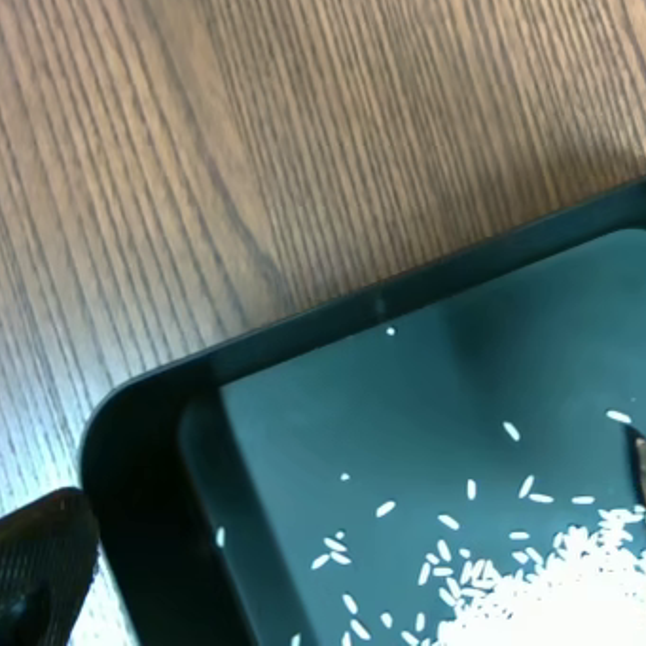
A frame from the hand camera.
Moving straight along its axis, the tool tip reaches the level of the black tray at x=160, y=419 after 8.2 cm.
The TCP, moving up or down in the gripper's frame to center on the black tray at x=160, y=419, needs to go 4.1 cm down.
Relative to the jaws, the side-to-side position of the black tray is 7.0 cm to the left.
